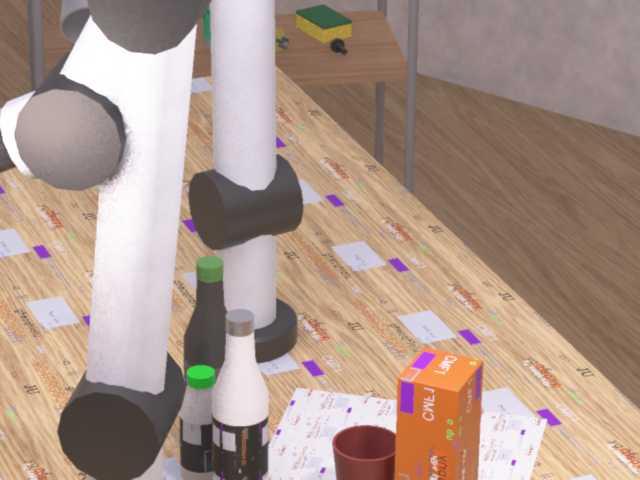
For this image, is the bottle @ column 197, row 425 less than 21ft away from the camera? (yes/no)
yes
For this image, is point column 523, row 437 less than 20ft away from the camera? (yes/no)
yes
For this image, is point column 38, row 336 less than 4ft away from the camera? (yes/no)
no
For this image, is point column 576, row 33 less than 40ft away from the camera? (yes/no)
yes
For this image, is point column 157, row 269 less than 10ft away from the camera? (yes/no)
yes
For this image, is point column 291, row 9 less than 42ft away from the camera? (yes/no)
yes
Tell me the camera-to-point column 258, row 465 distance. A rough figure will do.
around 9ft
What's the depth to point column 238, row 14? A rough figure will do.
around 9ft
